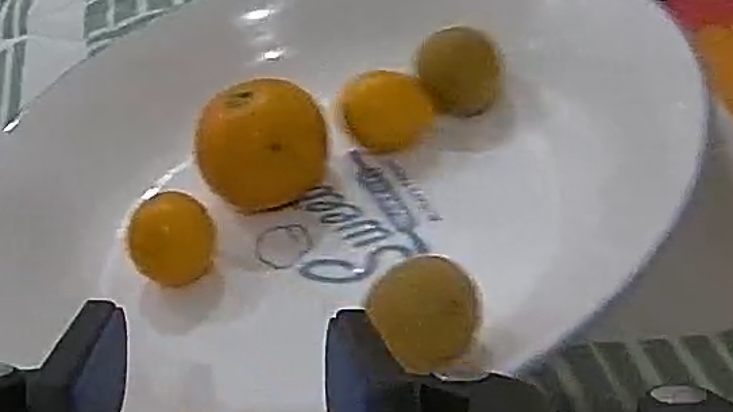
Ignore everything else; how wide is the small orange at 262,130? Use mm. about 38 millimeters
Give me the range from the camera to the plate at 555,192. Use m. about 0.249 meters
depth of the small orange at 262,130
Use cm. about 27.6 centimeters
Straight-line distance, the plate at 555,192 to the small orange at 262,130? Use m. about 0.081 meters
